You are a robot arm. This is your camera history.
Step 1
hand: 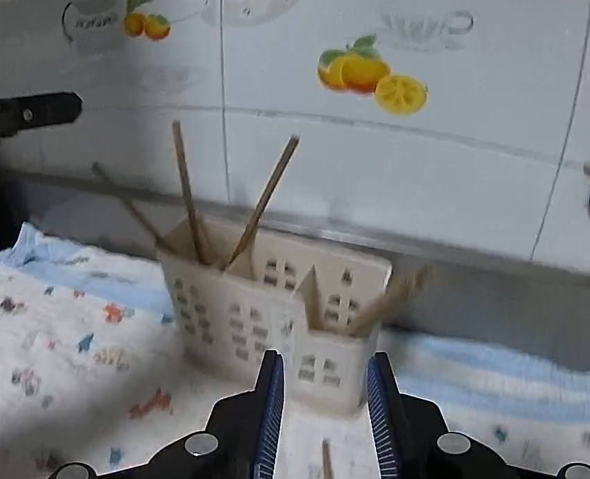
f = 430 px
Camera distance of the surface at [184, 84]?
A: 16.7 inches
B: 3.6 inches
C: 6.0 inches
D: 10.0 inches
A

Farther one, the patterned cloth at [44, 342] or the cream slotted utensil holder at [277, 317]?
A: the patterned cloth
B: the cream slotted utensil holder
A

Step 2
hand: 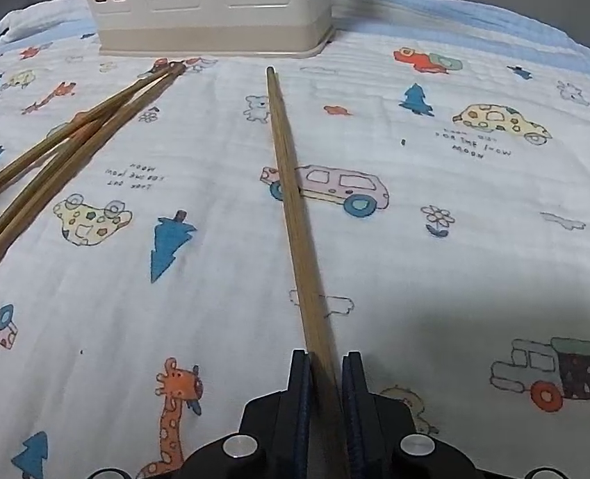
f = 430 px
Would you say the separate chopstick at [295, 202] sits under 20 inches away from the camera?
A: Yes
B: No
A

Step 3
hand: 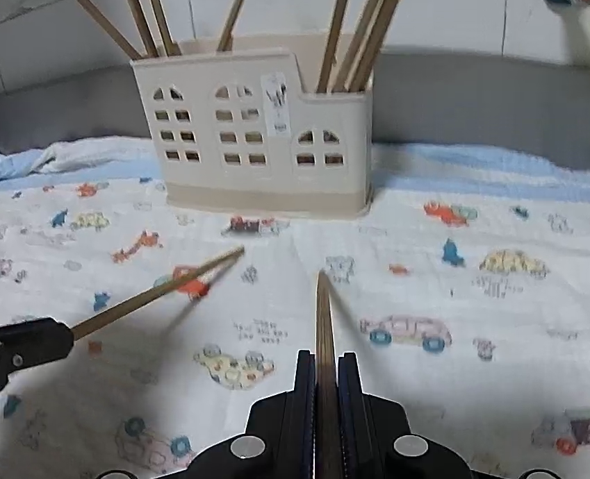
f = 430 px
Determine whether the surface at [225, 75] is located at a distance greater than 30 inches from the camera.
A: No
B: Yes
A

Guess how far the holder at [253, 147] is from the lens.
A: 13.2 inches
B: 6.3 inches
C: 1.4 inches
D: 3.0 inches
A

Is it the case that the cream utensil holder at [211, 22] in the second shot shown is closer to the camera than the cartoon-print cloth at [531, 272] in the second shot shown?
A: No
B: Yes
A

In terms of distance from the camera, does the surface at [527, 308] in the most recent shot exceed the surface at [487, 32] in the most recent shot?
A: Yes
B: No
B

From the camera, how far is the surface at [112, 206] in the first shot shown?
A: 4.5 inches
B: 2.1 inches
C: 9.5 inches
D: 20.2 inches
D

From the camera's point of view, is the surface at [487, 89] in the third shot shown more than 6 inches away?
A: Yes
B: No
A

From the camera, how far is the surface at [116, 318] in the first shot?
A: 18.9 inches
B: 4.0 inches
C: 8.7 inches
A

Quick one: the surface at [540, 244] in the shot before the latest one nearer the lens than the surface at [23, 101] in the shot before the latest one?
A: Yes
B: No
A

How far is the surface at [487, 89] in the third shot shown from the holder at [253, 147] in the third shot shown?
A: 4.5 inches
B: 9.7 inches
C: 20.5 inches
B

